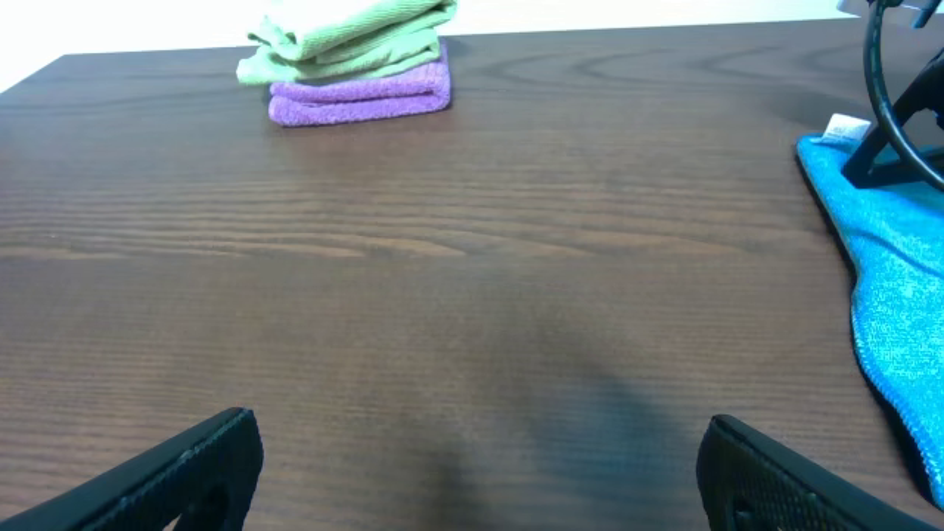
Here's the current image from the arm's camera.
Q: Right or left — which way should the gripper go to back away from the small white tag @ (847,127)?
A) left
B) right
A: A
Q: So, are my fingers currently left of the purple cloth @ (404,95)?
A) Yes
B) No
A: B
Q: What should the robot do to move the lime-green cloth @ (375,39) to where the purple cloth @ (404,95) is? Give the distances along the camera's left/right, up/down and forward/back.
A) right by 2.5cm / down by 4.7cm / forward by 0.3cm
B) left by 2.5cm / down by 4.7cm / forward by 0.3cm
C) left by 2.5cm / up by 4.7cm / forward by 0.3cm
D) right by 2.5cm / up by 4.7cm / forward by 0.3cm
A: A
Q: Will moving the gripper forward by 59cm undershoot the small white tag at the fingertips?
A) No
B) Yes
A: A
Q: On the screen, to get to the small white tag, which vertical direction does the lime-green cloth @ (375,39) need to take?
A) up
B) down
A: B
